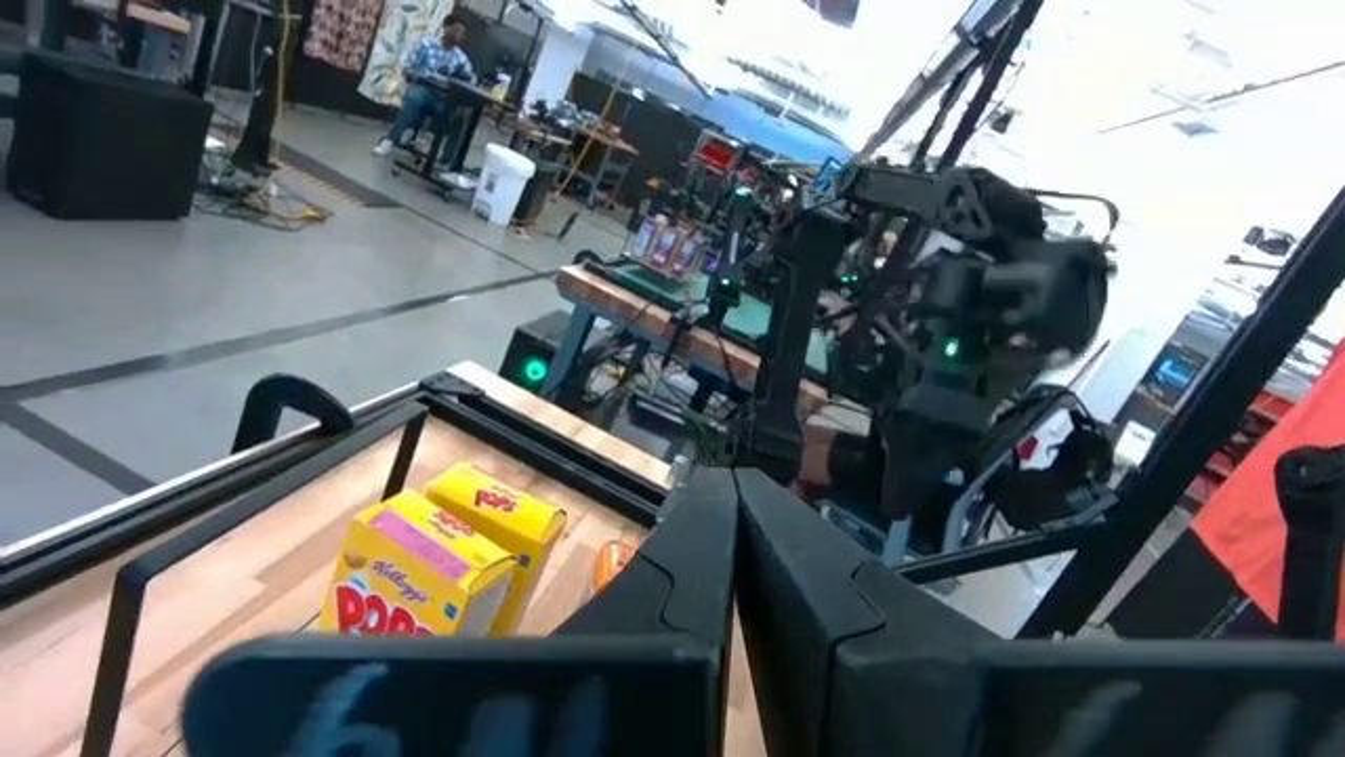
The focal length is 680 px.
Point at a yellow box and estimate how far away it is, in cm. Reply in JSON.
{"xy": [423, 577], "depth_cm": 32.0}
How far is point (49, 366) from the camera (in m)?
1.932
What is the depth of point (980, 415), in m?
0.477
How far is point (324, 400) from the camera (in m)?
0.645
